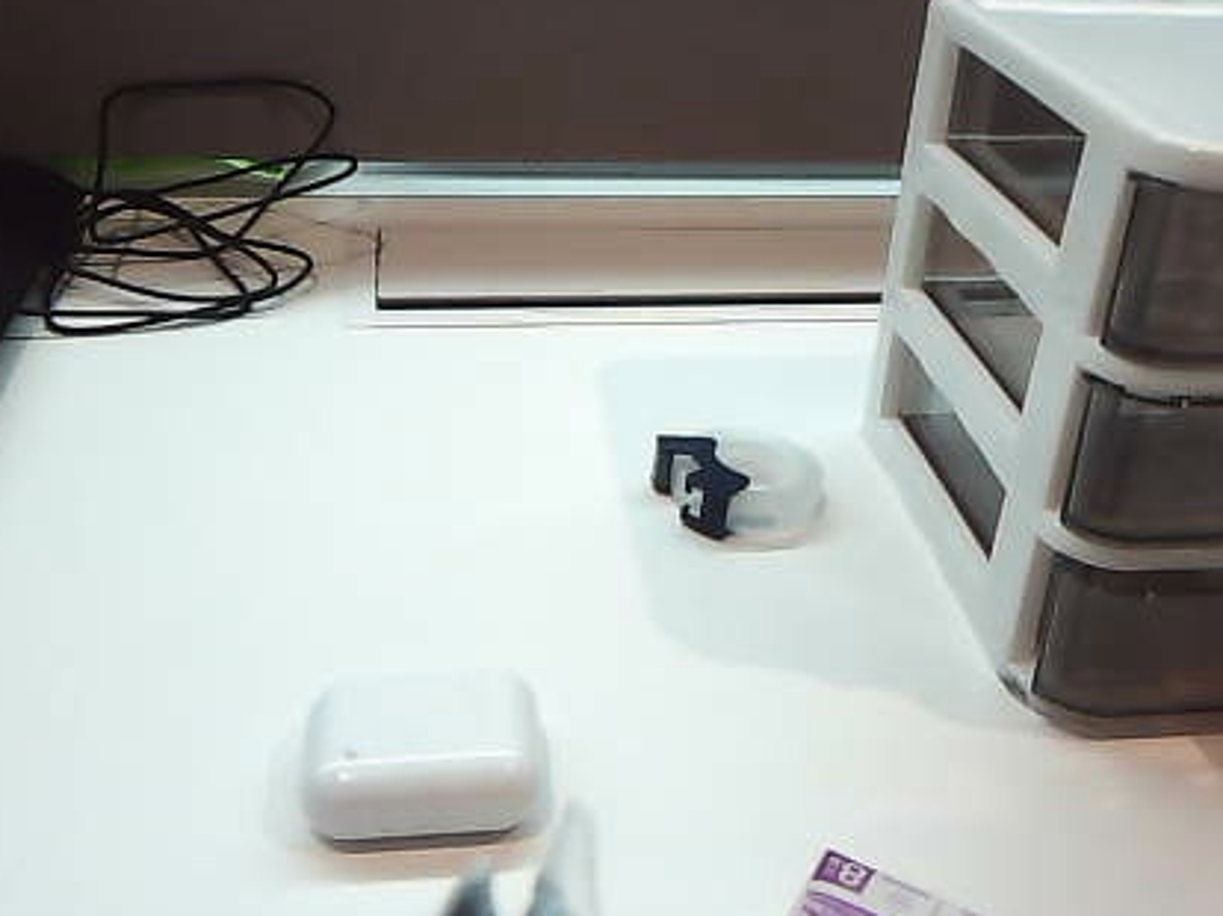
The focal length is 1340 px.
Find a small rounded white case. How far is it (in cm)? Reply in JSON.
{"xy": [426, 754], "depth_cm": 30.2}
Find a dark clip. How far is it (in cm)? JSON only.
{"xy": [728, 483], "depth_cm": 42.3}
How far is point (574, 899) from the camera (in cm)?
29.5
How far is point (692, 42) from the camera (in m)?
0.648
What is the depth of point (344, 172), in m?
0.658
